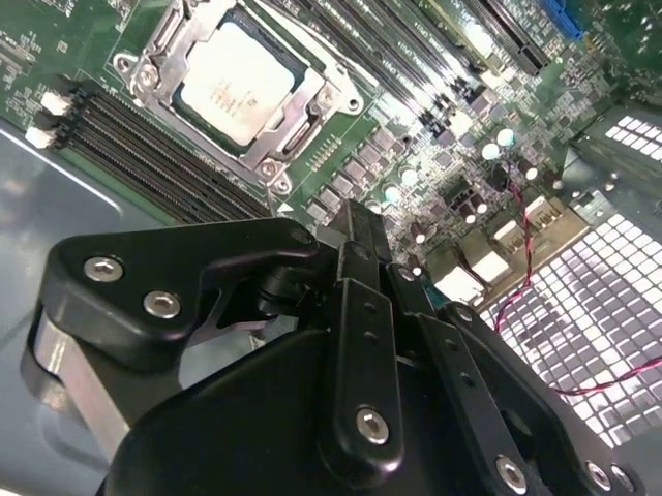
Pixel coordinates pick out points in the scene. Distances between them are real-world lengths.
range pixel (653, 181) to pixel (525, 214)	5.0 cm.
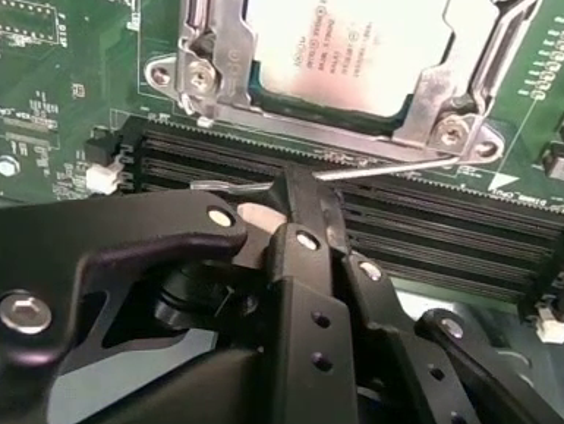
range pixel (52, 248) to pixel (161, 59)	9.6 cm.
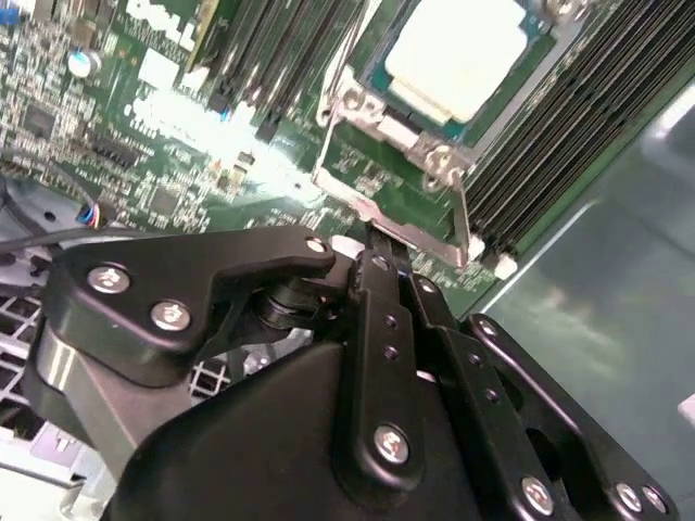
range pixel (467, 270) to pixel (118, 450)	19.0 cm.
